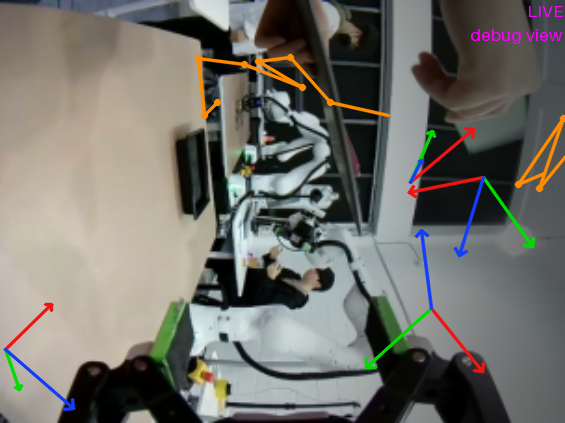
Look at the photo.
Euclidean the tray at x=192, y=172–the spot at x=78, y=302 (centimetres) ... 46.1
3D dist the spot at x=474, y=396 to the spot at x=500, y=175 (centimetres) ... 623.6
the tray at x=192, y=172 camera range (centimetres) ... 70.8
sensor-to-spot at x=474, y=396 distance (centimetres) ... 7.8
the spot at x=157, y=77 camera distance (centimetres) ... 50.0
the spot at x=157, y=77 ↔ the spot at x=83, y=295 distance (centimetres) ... 39.0
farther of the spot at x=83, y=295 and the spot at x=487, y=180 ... spot at x=487, y=180
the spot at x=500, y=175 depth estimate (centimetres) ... 486.2
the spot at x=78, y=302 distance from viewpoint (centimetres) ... 29.1
